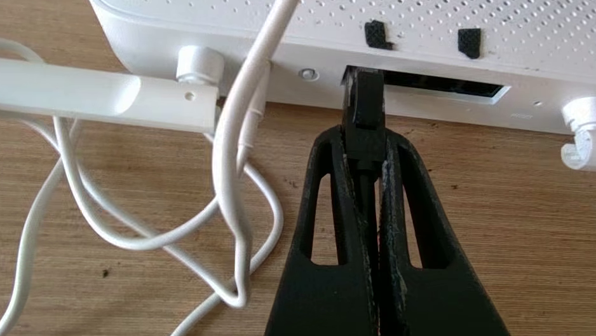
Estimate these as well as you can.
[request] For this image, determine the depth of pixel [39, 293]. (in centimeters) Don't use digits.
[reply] twelve centimetres
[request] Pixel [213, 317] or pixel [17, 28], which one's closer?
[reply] pixel [213, 317]
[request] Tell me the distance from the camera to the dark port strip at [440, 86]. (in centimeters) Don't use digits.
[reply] fourteen centimetres
